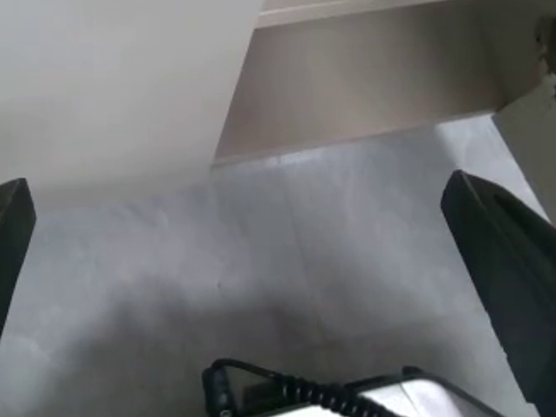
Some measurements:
<question>Which object has the greater depth, the spot at (383,289) or the spot at (163,95)?
Options: the spot at (163,95) | the spot at (383,289)</question>
<answer>the spot at (383,289)</answer>
<question>What distance is there between the spot at (163,95) and the spot at (451,280)?
Options: 270 millimetres | 588 millimetres | 399 millimetres</question>
<answer>588 millimetres</answer>
<question>What distance separates the spot at (158,336) from the camera?
Options: 351 millimetres | 714 millimetres</question>
<answer>714 millimetres</answer>
<question>what is distance of the spot at (451,280) to the camera
Options: 1642 millimetres | 584 millimetres | 1163 millimetres | 824 millimetres</question>
<answer>824 millimetres</answer>
